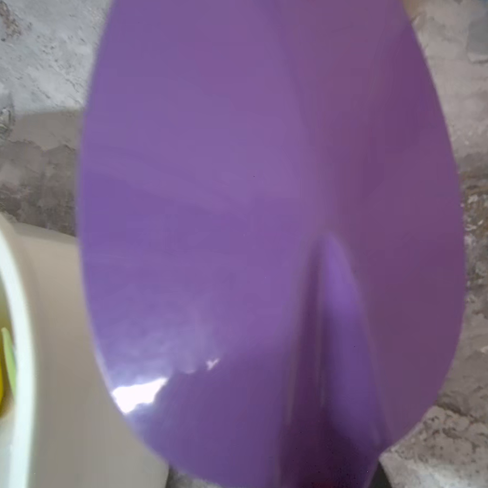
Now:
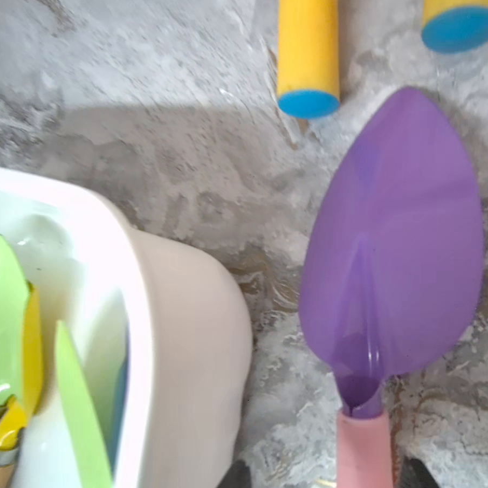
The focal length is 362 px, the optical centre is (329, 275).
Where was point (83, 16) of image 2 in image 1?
[28, 19]
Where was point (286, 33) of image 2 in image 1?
hidden
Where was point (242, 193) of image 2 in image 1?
hidden
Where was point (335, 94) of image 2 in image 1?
hidden
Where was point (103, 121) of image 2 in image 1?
[49, 126]
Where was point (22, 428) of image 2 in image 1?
out of view
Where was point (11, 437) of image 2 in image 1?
out of view
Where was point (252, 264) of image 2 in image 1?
hidden
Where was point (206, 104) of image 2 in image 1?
hidden
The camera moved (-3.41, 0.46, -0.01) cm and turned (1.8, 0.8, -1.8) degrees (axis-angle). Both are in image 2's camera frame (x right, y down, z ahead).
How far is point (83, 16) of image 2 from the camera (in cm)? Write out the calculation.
Match in image 1: (28, 19)
Lens distortion: small, but non-square pixels can throw off triangulation
Estimated depth ≈ 24.3 cm
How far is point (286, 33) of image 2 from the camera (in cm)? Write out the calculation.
Match in image 1: hidden, so can't triangulate
Estimated depth ≈ 13.9 cm
